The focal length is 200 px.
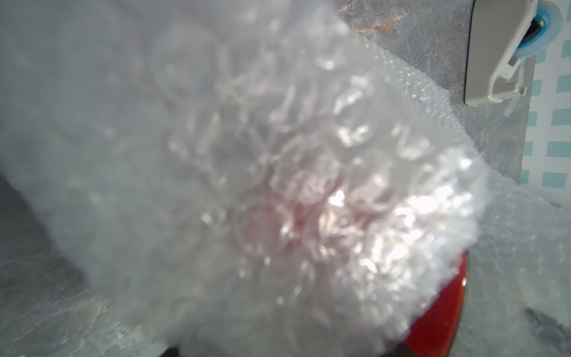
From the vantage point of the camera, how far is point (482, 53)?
0.239m

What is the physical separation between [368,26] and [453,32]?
5.80 inches

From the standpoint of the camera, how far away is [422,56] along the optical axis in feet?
0.655

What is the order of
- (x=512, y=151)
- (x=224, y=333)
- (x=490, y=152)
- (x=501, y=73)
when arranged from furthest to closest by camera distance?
(x=512, y=151) > (x=490, y=152) > (x=501, y=73) > (x=224, y=333)

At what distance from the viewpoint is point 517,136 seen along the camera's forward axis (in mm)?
396

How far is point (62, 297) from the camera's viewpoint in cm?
8.8

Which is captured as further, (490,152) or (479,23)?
(490,152)

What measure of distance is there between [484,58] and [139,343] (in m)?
0.403

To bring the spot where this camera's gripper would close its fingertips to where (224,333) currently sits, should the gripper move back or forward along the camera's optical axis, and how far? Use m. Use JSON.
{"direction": "back", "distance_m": 0.032}

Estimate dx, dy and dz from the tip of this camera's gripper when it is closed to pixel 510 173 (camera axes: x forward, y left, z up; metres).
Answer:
(0.302, -0.446, 0.052)

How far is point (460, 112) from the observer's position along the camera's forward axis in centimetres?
25.7

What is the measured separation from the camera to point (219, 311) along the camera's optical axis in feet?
0.213

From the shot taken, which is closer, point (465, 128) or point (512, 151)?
point (465, 128)

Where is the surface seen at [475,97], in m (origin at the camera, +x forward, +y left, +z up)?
(0.249, -0.236, 0.089)

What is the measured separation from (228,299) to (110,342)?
3.42 inches

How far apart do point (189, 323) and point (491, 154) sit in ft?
1.524

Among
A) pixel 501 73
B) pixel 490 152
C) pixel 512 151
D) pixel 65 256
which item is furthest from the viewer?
pixel 512 151

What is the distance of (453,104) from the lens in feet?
0.804

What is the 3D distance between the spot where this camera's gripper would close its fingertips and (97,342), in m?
0.096

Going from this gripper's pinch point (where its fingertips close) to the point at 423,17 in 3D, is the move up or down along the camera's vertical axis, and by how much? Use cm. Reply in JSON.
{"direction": "up", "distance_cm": 19.2}

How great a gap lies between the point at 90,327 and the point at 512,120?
1.980 ft

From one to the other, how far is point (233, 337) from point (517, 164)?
0.612 metres

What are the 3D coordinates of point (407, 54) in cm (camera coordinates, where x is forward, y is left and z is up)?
(18.7, -11.3, 10.5)

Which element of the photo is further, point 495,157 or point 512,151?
point 512,151

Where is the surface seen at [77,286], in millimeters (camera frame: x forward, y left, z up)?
(90, 95, -48)

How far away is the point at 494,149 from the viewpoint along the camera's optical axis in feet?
1.099

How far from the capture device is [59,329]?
0.291 feet
